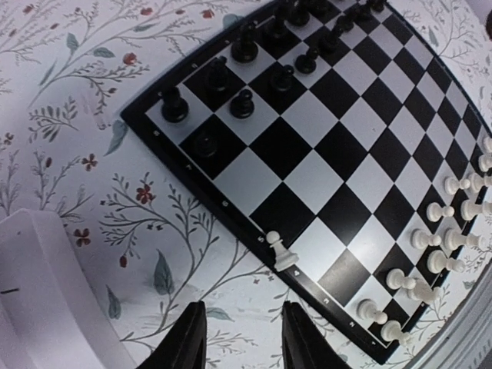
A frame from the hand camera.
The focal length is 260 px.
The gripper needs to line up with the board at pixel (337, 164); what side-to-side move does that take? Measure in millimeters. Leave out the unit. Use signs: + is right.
+64
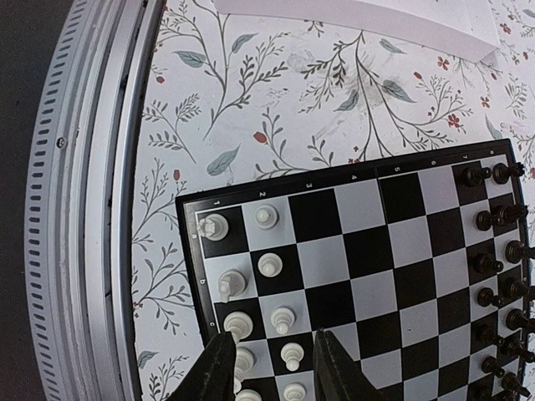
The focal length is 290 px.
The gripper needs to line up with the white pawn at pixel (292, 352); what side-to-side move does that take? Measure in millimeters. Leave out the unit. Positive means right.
+15
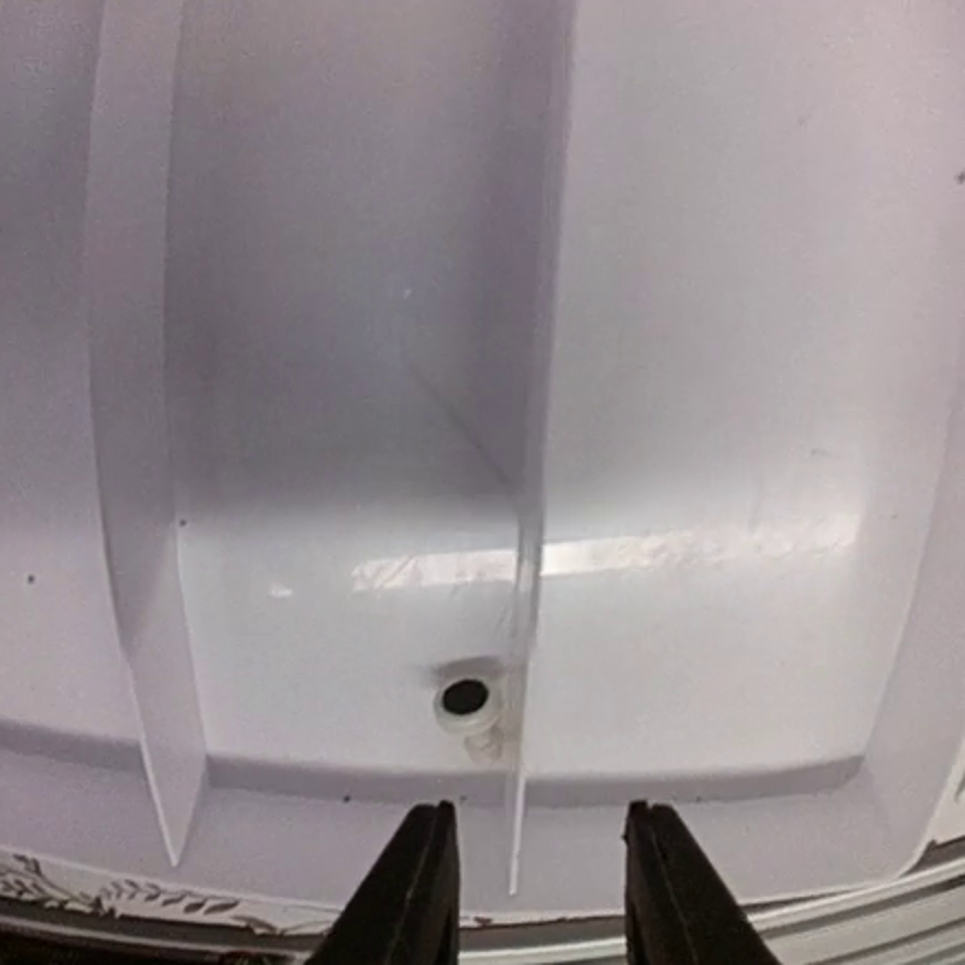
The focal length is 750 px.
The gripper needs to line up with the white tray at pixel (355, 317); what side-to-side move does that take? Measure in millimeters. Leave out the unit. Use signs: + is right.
-38
